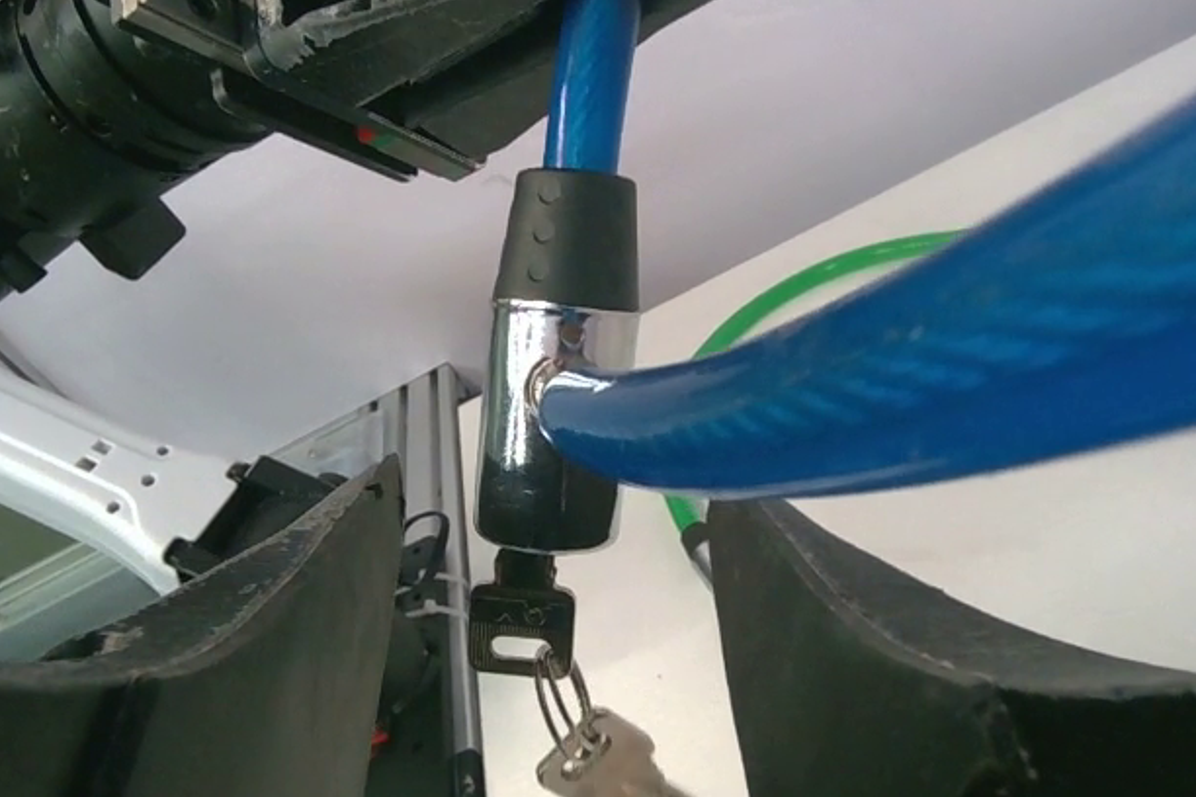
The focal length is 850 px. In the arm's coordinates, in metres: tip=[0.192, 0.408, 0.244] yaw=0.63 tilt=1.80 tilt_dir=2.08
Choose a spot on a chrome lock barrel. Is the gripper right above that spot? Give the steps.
Chrome lock barrel: pixel (520, 442)
Where the gripper would land: below the image
Offset right in the image ≈ 0.006 m
Offset up in the image ≈ -0.018 m (measured parallel to the ground, though from here the point appears above the landing spot)
Image right, in the arm's axes = (cos(yaw), sin(yaw)) = (cos(0.63), sin(0.63)) = (0.808, 0.589)
Image up, in the arm's axes = (-sin(yaw), cos(yaw)) = (-0.589, 0.808)
Move = offset right × image right + offset up × image up = 0.006 × (0.808, 0.589) + (-0.018) × (-0.589, 0.808) = (0.015, -0.011) m
Target = tip + move = (0.192, 0.408) + (0.015, -0.011) = (0.207, 0.397) m
Length of the move = √(0.015² + (-0.011)²) = 0.019 m
Lined up (within 0.02 m)? 0.019 < 0.02, so yes
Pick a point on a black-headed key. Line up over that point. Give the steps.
Black-headed key: pixel (522, 622)
Where the gripper would land: below the image
Offset right in the image ≈ -0.005 m
Offset up in the image ≈ -0.030 m (measured parallel to the ground, though from here the point appears above the landing spot)
Image right, in the arm's axes = (cos(yaw), sin(yaw)) = (cos(0.63), sin(0.63)) = (0.808, 0.589)
Image up, in the arm's axes = (-sin(yaw), cos(yaw)) = (-0.589, 0.808)
Move = offset right × image right + offset up × image up = -0.005 × (0.808, 0.589) + (-0.030) × (-0.589, 0.808) = (0.014, -0.027) m
Target = tip + move = (0.192, 0.408) + (0.014, -0.027) = (0.206, 0.381) m
Length of the move = √(0.014² + (-0.027)²) = 0.030 m
Lined up already (within 0.02 m)? 0.030 ≥ 0.02, so no
